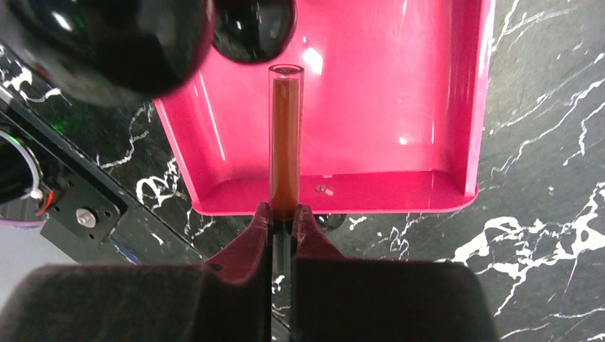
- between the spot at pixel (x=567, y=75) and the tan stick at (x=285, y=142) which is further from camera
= spot at pixel (x=567, y=75)
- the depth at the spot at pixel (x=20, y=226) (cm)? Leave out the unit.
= 32.1
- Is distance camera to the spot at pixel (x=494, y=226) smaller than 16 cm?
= No.
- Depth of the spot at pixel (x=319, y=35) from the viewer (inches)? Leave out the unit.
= 7.0
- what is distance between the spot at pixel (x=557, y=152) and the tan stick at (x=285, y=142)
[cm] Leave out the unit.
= 17.1
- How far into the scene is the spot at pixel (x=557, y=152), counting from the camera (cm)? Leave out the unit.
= 18.2
